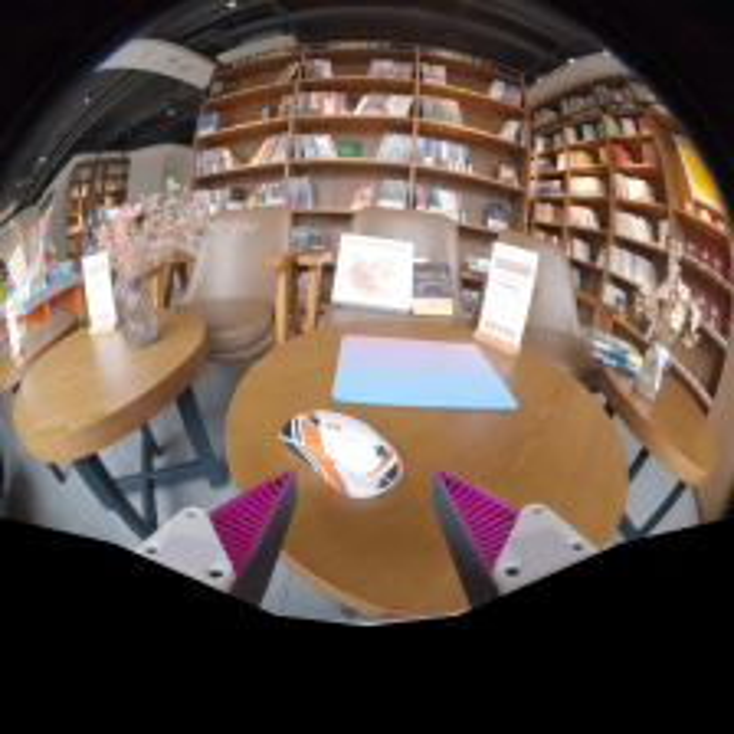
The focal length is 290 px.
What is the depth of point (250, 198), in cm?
177.5
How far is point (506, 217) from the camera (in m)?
1.767
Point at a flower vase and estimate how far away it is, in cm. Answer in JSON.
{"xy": [135, 312], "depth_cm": 40.8}
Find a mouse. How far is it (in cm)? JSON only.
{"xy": [345, 453], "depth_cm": 24.7}
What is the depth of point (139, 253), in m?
0.343
